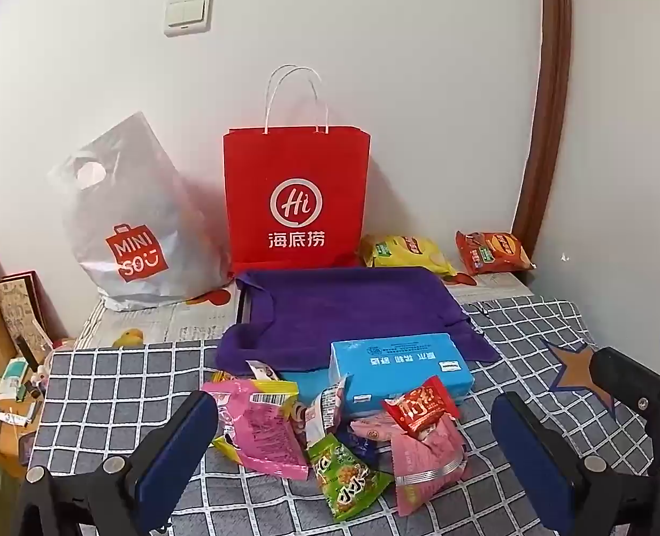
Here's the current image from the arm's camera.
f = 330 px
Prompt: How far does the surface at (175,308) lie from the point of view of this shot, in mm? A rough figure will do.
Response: 518

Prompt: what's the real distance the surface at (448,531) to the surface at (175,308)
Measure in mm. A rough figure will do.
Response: 511

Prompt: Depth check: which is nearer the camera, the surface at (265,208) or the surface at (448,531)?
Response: surface at (448,531)

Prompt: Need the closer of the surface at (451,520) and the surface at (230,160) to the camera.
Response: surface at (451,520)

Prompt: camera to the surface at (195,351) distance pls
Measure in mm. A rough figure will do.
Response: 421

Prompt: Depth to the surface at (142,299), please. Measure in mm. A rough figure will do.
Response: 505

